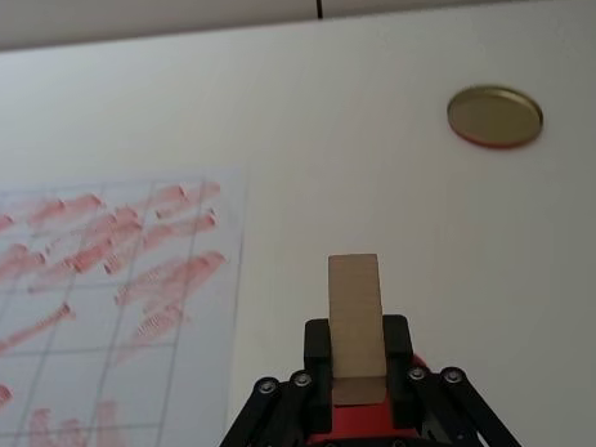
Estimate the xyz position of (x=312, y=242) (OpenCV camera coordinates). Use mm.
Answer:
(9, 11, 298)

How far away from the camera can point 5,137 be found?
1.273 ft

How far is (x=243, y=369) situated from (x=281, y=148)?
6.18 inches

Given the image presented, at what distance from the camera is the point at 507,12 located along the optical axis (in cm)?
44.1

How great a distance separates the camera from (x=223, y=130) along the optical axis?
1.208ft

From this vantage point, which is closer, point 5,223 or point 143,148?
point 5,223

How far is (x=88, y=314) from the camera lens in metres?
0.284

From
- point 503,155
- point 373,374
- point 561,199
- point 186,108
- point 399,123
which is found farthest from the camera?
point 186,108

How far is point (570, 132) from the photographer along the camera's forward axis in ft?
1.097

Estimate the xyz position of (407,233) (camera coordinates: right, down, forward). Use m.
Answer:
(0.065, 0.006, 0.295)

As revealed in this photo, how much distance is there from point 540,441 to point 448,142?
197 millimetres

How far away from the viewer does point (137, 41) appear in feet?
1.522

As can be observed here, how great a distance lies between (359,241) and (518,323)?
3.83 inches

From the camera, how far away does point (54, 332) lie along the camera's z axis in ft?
0.913

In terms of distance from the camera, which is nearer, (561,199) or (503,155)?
(561,199)

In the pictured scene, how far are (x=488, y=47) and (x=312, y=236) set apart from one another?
24.0 cm

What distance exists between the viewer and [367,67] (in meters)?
0.402

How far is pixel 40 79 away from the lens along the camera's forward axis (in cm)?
43.6

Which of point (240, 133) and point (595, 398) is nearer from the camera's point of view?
point (595, 398)

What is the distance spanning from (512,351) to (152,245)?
0.685 ft

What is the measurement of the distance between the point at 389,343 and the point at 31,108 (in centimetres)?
36.5

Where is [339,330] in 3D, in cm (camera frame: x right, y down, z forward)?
(1.4, 3.5, 16.6)

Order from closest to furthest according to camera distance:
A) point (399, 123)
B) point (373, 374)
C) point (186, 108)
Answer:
point (373, 374)
point (399, 123)
point (186, 108)
